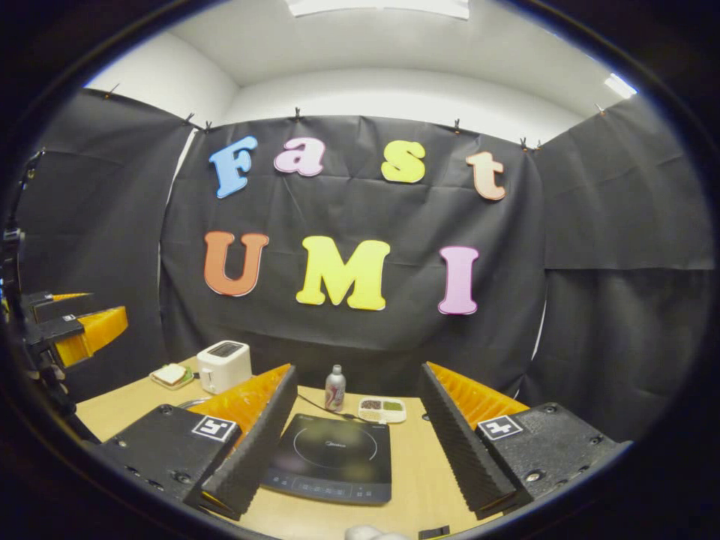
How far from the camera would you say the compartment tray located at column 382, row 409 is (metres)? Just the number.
0.665

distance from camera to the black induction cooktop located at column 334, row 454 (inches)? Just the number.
15.7

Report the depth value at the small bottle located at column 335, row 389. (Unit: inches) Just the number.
25.6

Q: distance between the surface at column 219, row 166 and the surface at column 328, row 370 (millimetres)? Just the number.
1212

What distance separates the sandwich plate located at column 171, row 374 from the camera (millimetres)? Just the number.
570

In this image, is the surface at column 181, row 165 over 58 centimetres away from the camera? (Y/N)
Y

